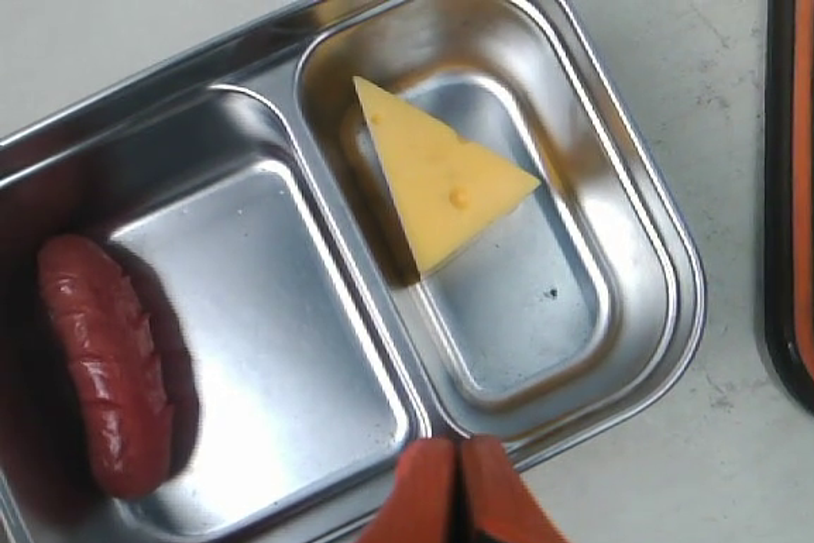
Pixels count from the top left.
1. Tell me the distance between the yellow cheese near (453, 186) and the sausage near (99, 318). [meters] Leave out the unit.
0.128
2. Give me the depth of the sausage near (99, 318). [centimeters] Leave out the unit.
23.7
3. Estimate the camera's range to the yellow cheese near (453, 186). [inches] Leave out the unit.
9.0
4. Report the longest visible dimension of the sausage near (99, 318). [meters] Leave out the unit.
0.094
